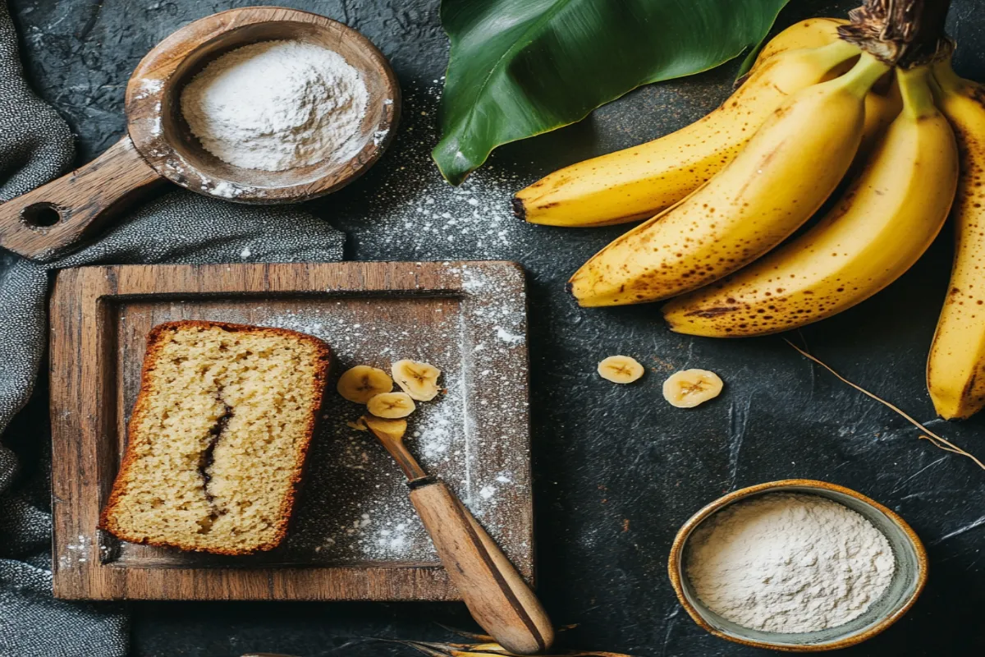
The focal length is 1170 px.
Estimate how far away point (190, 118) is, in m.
0.55
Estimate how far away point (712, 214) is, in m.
0.49
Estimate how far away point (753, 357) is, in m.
0.57
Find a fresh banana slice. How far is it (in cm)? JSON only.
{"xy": [691, 387], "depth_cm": 56.4}
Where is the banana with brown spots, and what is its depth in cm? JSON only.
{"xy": [739, 201], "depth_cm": 48.7}
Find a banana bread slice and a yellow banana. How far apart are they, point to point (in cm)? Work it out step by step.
Banana bread slice: at (217, 438), depth ≈ 52.7 cm
Yellow banana: at (675, 149), depth ≈ 52.3 cm
Offset in the image plane ≈ 24.2 cm
Depth offset = 52.7 - 52.3 = 0.4 cm
Straight-line distance = √(offset in the image plane² + depth offset²) = √(24.2² + 0.4²) = 24.2 cm
